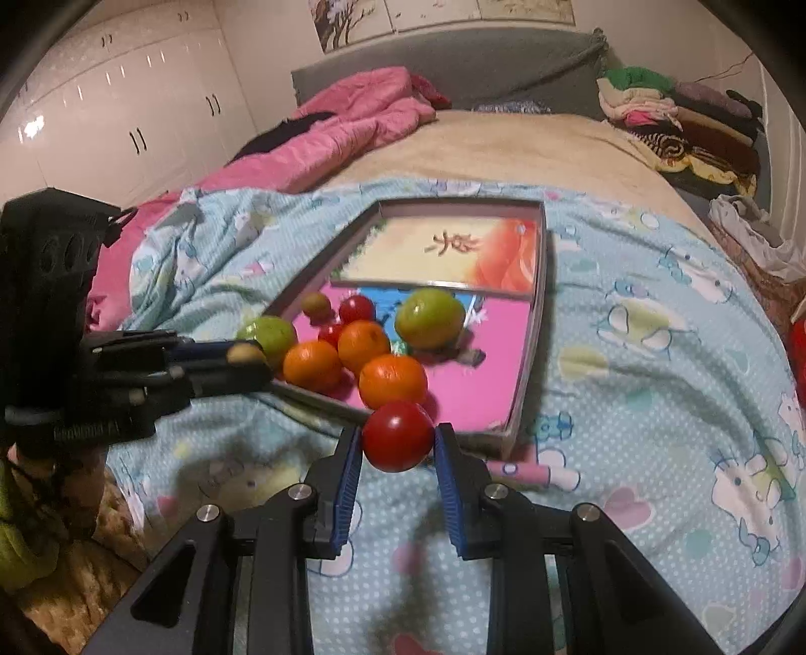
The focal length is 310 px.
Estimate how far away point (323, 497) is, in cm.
7.7
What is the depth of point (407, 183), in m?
0.461
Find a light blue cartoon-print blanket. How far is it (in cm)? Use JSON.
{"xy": [659, 421], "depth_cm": 14.5}
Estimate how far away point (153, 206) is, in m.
0.799
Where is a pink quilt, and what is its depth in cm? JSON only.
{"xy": [379, 108], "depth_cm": 114.2}
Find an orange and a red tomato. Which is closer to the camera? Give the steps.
Orange: at (390, 378), depth ≈ 17.0 cm
Red tomato: at (398, 433), depth ≈ 11.1 cm
Comparison: 11.1 < 17.0
Closer to the camera: red tomato
